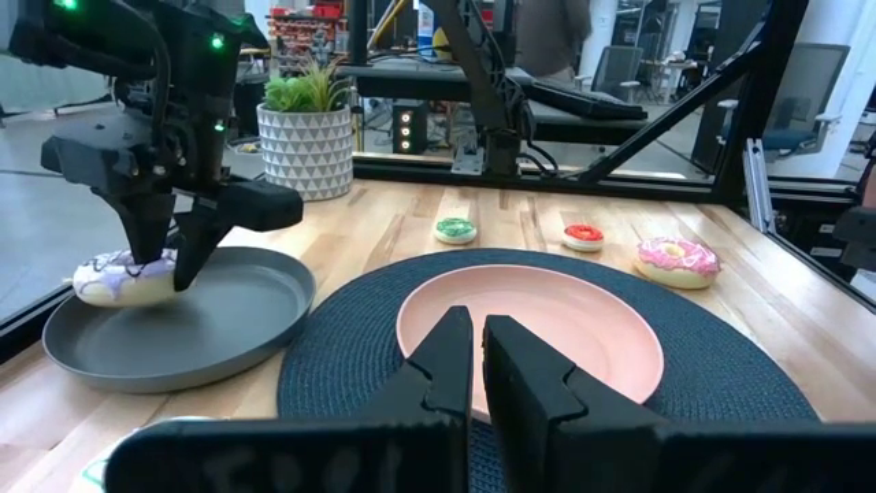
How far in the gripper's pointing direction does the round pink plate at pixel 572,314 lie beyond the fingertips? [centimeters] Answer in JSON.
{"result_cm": 25.7}
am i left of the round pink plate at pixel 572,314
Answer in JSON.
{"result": true}
